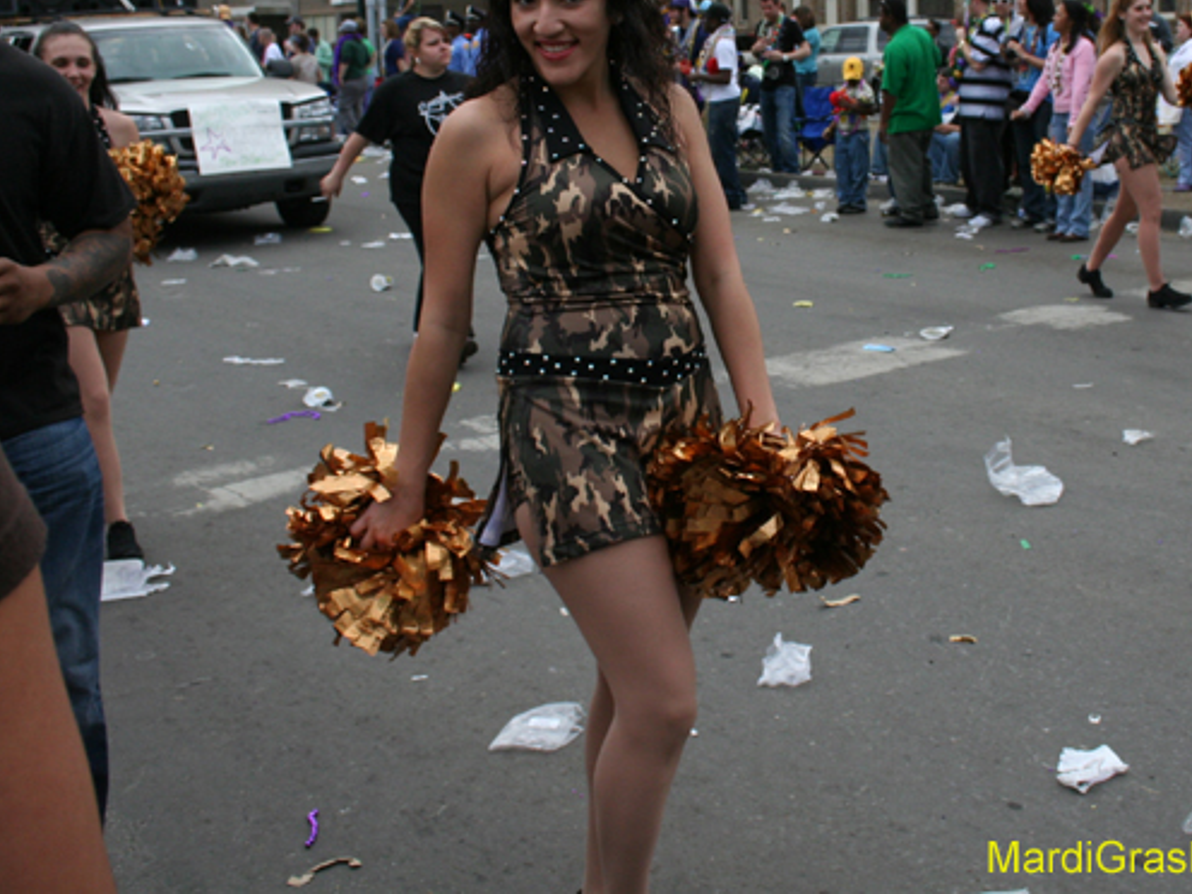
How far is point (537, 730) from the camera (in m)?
3.918
